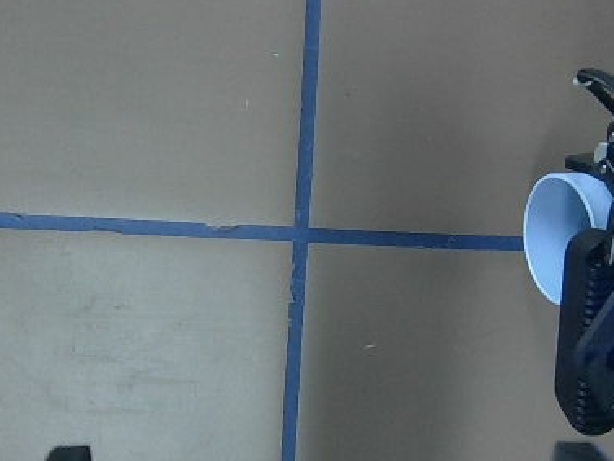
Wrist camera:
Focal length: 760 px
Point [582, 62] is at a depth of 0.508 m.
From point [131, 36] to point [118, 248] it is 0.138 m.
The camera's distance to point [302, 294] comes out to 0.513 m.
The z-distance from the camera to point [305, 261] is 0.511 m.
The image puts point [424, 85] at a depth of 0.506 m.
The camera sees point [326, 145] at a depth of 0.506 m.
